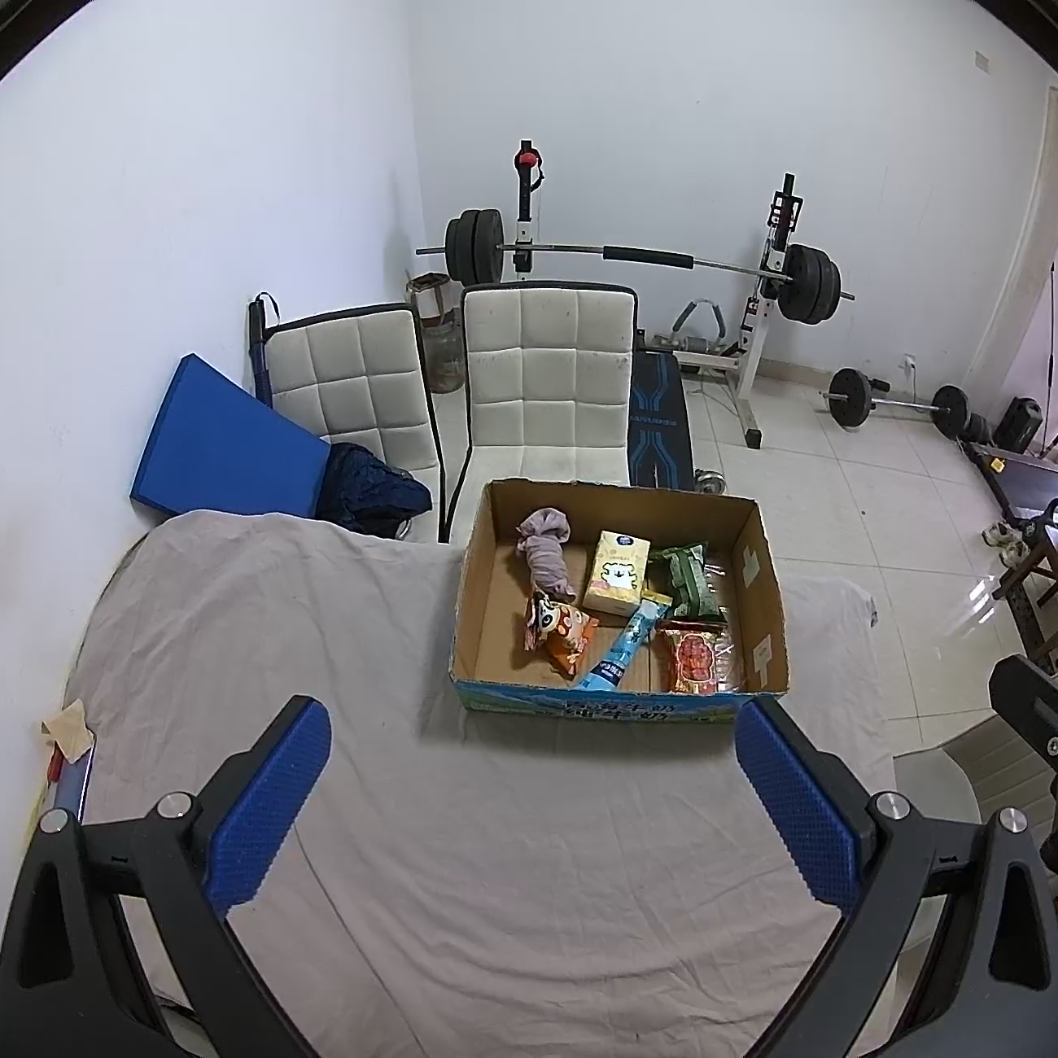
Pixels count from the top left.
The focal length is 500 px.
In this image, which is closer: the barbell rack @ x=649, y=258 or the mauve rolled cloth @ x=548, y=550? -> mauve rolled cloth
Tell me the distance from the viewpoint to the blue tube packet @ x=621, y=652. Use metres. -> 0.526
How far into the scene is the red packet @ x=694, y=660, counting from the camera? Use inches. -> 20.6
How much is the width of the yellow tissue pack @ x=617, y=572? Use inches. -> 2.5
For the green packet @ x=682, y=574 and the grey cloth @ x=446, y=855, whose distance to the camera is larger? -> green packet
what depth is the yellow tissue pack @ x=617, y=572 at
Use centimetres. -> 56.7
